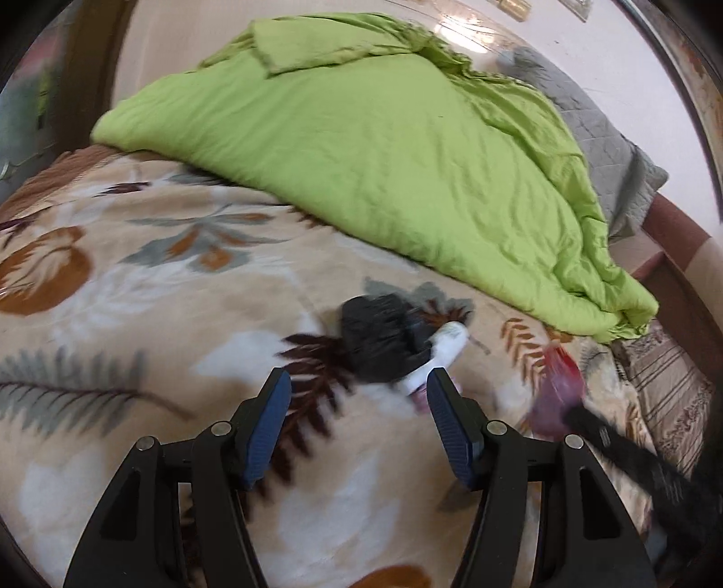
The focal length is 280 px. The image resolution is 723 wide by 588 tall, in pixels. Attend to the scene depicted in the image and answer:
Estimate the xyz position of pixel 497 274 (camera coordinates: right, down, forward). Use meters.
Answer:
(0.202, -0.039, 0.374)

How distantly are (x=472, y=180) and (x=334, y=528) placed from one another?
18.52 inches

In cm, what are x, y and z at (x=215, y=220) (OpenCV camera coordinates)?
(-15.2, -8.5, 25.5)

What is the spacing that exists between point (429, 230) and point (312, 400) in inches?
10.53

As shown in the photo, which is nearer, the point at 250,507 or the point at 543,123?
the point at 250,507

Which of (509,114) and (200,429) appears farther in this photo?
(509,114)

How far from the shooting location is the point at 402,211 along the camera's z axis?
0.339 meters

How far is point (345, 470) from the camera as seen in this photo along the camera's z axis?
0.146 m

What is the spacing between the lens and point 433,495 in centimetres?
15.1

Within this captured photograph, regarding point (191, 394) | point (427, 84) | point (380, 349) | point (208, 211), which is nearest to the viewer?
point (191, 394)

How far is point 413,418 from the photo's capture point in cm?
19.2

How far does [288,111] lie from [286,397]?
1.165 feet

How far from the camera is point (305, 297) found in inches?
9.10

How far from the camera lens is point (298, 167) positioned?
0.312 m

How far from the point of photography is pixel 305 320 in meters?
0.214

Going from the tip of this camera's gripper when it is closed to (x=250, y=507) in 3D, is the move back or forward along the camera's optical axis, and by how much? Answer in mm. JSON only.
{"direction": "back", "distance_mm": 23}

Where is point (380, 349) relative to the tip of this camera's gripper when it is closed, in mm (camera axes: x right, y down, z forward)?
(13, -6, 35)

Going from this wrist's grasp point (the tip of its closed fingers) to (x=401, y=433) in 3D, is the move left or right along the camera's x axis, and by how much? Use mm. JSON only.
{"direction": "right", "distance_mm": 29}

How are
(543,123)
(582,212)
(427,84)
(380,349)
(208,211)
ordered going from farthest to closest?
1. (582,212)
2. (543,123)
3. (427,84)
4. (208,211)
5. (380,349)

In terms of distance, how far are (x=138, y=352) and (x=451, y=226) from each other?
387mm

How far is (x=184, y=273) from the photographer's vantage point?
0.193m

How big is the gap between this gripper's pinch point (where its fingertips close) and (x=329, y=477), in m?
0.071

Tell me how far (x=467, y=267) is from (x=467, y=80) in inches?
20.50

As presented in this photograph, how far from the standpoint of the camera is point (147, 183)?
0.256m

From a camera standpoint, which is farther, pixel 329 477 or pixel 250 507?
pixel 329 477

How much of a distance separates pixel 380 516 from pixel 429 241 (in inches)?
12.19

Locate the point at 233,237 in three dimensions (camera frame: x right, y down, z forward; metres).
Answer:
(-0.125, -0.063, 0.252)
